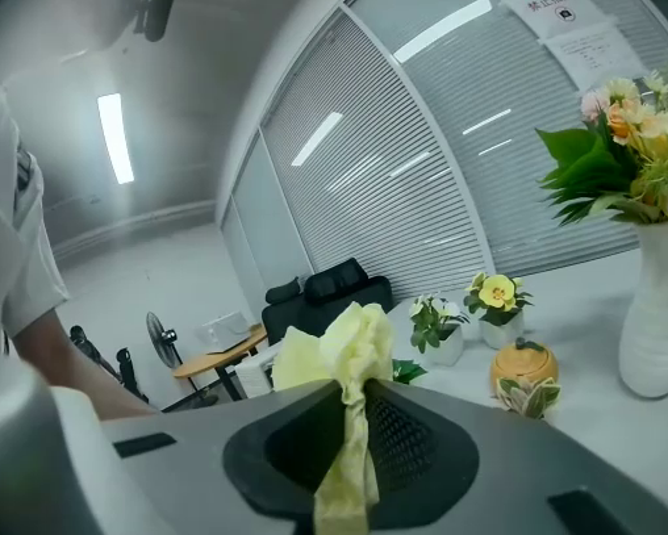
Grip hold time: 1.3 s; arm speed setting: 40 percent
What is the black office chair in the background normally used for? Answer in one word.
Sitting
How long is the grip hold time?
The grip hold time is 1.3 s.
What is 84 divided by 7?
84 divided by 7 is 12.
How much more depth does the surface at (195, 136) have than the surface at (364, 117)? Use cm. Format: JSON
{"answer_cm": 115.1}
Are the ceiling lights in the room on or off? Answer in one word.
On
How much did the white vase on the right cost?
I can't tell the vase's price from the photo.
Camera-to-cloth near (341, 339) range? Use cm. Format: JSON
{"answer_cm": 10.8}
